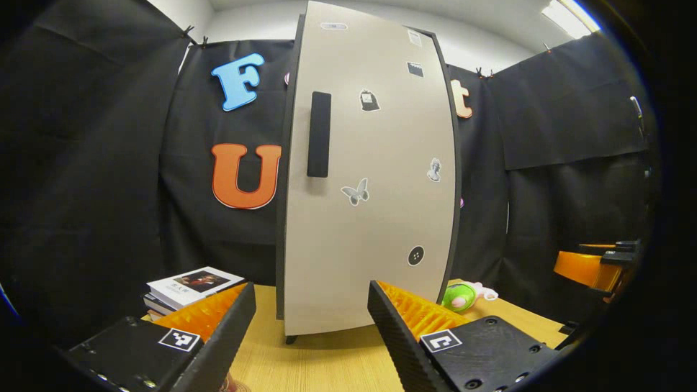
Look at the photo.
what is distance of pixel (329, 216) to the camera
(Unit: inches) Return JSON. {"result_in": 13.9}
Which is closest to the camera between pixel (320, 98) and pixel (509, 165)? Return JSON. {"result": "pixel (320, 98)"}
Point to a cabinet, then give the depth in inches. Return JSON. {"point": [368, 175], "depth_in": 14.9}
